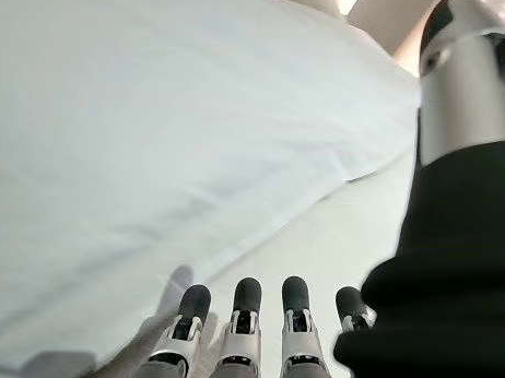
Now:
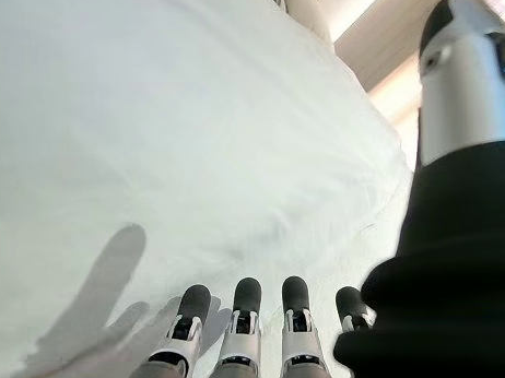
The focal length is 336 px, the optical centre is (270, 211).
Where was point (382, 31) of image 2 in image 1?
out of view
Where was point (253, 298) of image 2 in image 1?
on the gripper
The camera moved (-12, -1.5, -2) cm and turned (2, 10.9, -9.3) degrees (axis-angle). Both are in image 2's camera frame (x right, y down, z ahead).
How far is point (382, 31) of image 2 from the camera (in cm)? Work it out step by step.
Same point in image 1: out of view, so can't triangulate
Estimated depth ~ 179.2 cm
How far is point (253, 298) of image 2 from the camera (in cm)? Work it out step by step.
Same point in image 1: it moves with the camera, so can't triangulate
Estimated depth ~ 15.1 cm
